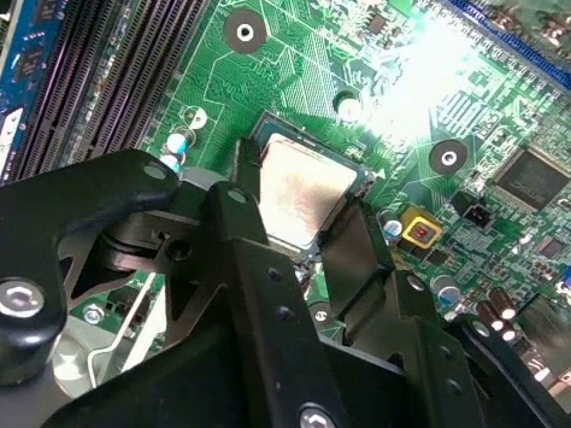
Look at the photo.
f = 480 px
the socket at (290, 127) depth (from camera) ... 149 mm.
farther object (the spot at (461, 203) | the spot at (29, 245)) ... The spot at (461, 203).
the cpu at (302, 182) camera range ... 152 mm.
the spot at (229, 158) z distance from camera ... 155 mm.
distance from camera to the spot at (276, 138) ... 147 mm.
the spot at (378, 285) camera depth ... 127 mm.
depth to the spot at (34, 279) ... 66 mm.
depth of the spot at (5, 309) ... 60 mm.
